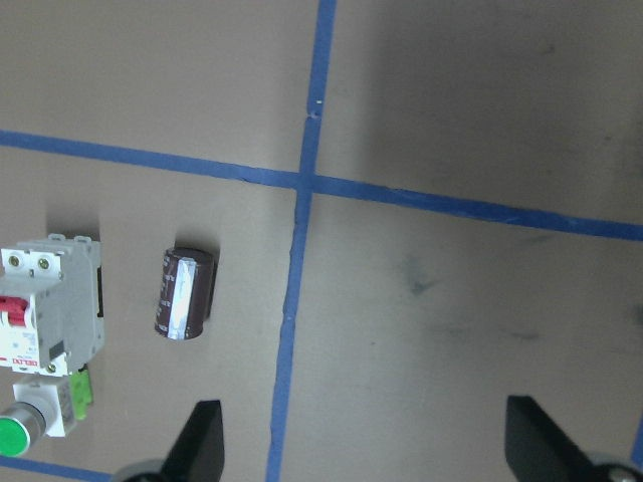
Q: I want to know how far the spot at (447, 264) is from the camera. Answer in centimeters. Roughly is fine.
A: 29 centimeters.
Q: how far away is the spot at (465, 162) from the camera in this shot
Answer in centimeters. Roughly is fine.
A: 28 centimeters.
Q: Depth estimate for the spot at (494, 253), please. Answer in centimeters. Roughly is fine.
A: 29 centimeters.
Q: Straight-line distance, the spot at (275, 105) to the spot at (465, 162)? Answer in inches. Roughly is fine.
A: 5 inches.
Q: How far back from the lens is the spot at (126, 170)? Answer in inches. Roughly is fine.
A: 11 inches.
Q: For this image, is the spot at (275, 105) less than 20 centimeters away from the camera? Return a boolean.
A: False
